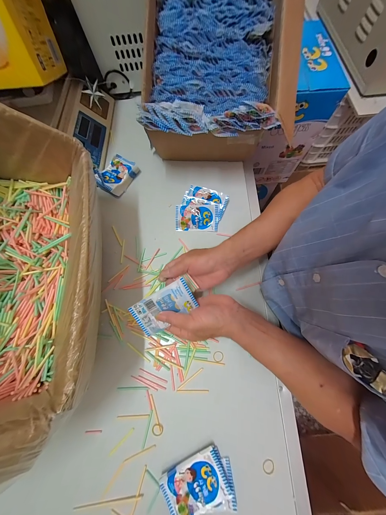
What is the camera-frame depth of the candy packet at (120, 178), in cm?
50.1
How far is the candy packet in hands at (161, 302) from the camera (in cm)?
31.7
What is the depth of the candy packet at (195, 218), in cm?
45.5
